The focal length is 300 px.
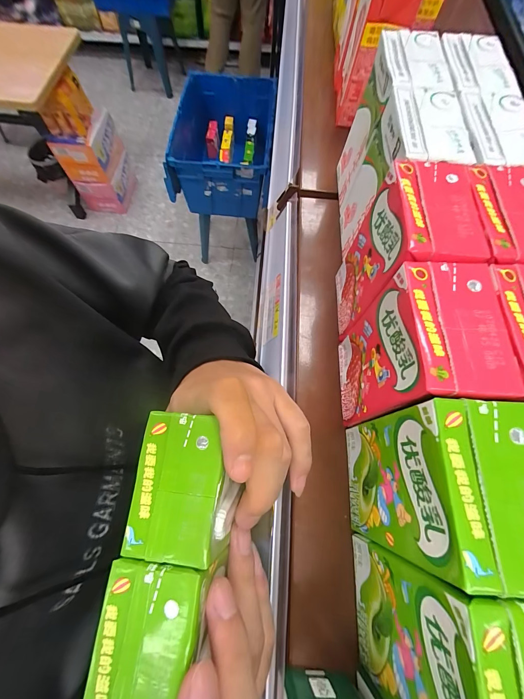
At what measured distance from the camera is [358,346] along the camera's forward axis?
20.1 centimetres

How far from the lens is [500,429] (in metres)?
0.114

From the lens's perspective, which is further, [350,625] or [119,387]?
[119,387]

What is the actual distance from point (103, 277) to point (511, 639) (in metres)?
0.337

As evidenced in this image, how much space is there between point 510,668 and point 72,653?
0.319m

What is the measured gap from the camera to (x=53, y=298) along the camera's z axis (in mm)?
229

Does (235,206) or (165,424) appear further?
(235,206)

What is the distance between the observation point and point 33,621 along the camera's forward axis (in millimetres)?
190

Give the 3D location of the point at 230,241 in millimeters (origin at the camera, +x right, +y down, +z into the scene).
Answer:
(-237, -770, 2113)

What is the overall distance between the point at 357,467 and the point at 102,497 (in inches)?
7.86

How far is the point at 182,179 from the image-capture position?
1.257 meters

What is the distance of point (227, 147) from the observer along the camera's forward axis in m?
1.605

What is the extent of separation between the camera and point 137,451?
272mm

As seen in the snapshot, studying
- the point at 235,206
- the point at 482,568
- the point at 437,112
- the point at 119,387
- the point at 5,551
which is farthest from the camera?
the point at 235,206

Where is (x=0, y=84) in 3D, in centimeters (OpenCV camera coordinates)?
(-112.0, -112.8, 123.3)

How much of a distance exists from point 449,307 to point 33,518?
25.7 centimetres

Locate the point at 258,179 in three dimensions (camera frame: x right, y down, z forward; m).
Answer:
(-0.020, -0.718, 1.257)

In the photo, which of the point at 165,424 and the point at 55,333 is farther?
the point at 55,333

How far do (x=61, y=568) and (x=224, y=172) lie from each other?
1.356 m

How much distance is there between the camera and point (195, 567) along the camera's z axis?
0.120 meters

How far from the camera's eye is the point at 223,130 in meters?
1.596

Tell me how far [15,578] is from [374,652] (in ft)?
0.659

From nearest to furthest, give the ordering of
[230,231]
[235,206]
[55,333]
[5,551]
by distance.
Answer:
[5,551], [55,333], [235,206], [230,231]
